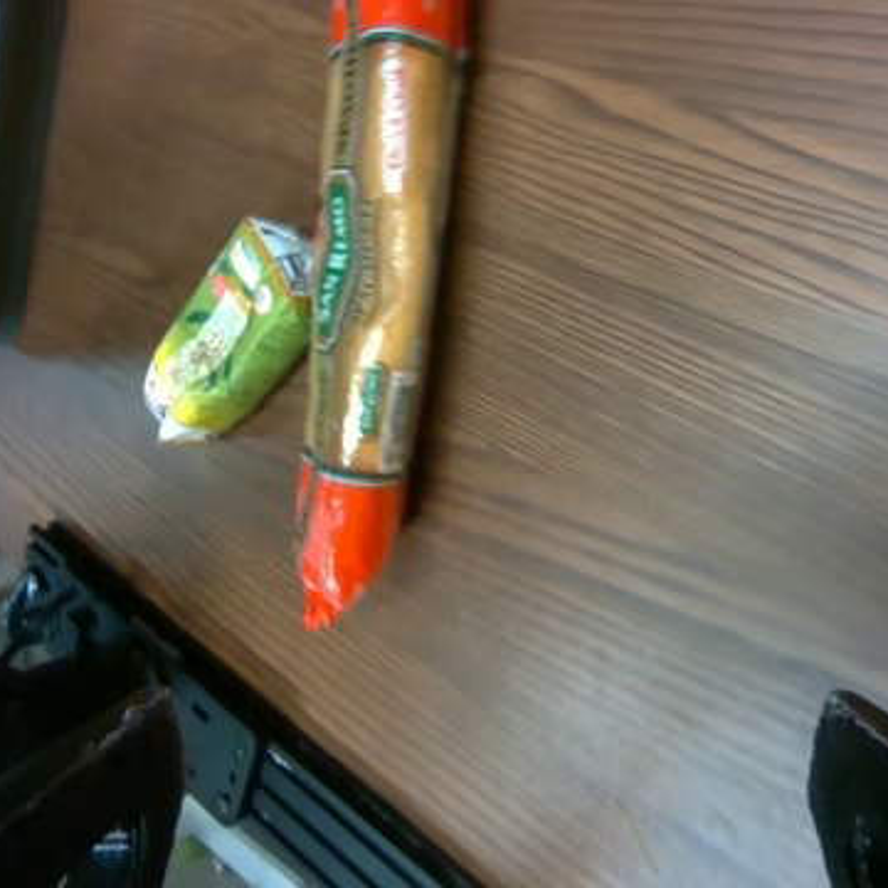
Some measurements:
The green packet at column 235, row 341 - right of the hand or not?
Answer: No
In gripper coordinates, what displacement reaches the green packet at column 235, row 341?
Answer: Left by 13.4 cm, then down by 5.2 cm, then forward by 32.0 cm
